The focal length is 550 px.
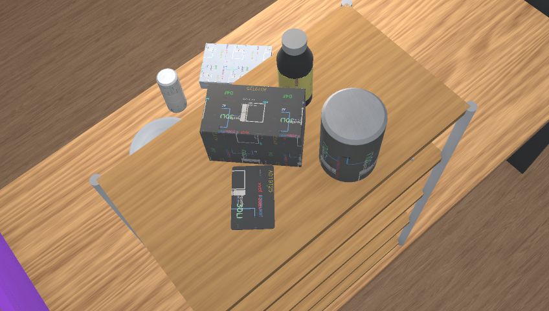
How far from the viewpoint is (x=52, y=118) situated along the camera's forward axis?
7.525 feet

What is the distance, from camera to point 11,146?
7.355ft

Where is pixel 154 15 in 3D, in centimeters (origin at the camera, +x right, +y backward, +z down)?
(-55.2, -251.6, -64.4)

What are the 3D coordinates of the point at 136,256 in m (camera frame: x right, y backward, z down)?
(-0.324, -1.283, 0.237)

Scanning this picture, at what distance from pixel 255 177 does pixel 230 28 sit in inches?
73.52

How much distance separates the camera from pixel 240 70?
146.2 cm

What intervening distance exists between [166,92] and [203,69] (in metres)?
0.153

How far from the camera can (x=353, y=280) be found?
4.004ft

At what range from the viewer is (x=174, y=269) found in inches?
25.72

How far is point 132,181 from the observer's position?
0.708 m

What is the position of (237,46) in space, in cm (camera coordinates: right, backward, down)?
(-10.0, -149.9, -29.8)

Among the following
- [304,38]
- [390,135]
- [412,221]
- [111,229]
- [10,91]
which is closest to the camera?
[304,38]

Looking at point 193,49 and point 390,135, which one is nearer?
point 390,135

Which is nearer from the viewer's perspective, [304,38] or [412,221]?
[304,38]

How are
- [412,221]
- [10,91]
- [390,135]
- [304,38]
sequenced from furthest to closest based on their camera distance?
1. [10,91]
2. [412,221]
3. [390,135]
4. [304,38]

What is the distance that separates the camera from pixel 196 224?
2.222 ft

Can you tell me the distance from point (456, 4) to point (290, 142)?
113.3 cm

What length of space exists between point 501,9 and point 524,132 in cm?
39.8

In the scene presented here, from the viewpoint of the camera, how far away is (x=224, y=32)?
2.453 meters

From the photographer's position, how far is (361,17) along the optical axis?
80.9cm

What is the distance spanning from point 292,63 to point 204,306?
0.996ft

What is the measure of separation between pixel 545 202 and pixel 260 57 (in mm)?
1253

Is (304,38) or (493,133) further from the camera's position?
(493,133)
